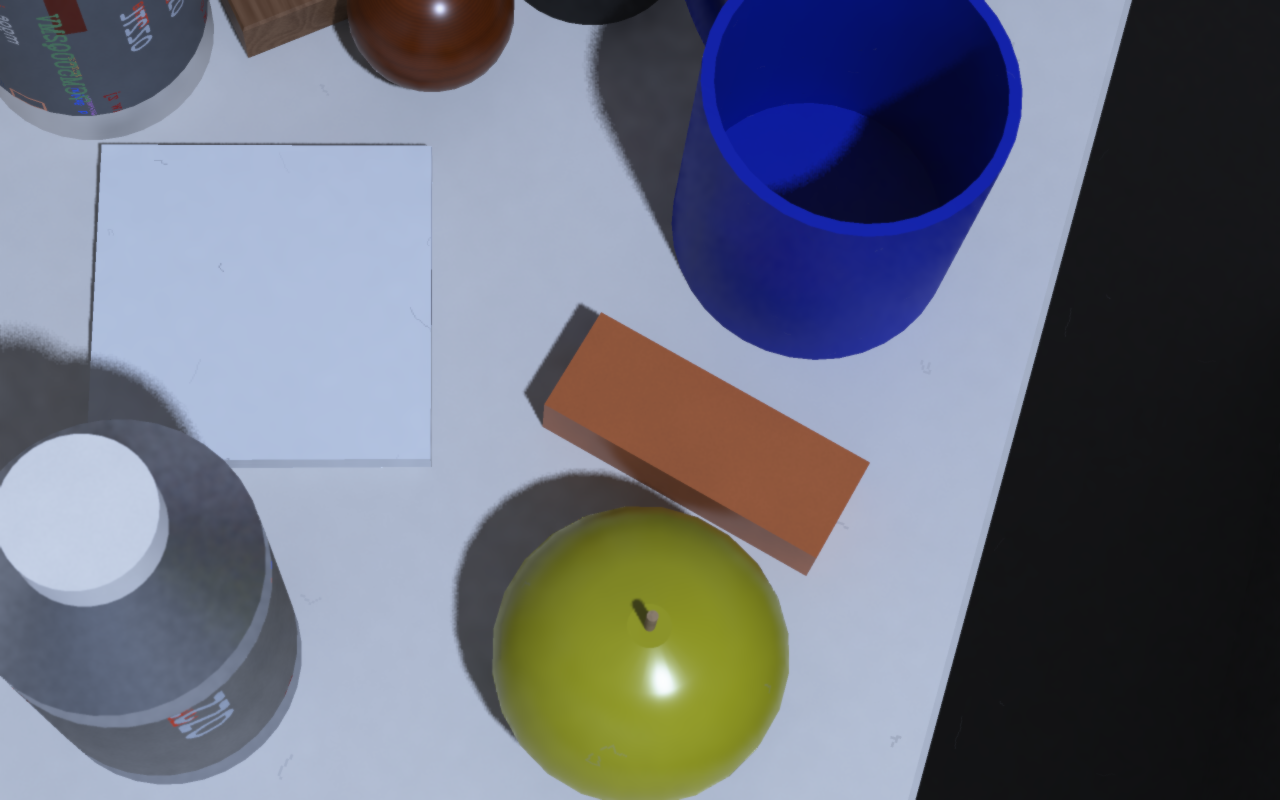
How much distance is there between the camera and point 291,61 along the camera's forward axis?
1.983ft

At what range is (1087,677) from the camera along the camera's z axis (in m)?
1.40

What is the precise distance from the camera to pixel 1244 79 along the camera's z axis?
60.20 inches

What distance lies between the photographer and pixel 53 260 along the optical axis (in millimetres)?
584

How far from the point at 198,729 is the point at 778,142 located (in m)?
0.22

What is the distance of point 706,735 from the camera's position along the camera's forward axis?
504 mm

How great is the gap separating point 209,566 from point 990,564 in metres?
1.01

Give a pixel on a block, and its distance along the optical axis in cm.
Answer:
(703, 443), 56.0 cm

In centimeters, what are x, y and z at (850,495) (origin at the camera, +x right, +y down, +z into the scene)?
(5.1, 2.3, 55.8)

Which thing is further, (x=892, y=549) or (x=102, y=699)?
(x=892, y=549)

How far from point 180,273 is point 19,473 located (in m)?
0.16

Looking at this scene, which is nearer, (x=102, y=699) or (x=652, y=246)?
(x=102, y=699)

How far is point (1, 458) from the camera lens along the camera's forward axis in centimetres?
56.7

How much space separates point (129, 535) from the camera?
0.42 m

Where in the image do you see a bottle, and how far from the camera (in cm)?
[143,601], 44.0 cm

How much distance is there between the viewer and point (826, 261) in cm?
52.3

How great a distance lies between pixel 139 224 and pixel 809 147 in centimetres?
17.3

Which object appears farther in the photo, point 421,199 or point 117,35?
point 421,199

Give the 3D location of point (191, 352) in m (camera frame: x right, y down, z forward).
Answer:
(-0.111, -0.012, 0.571)
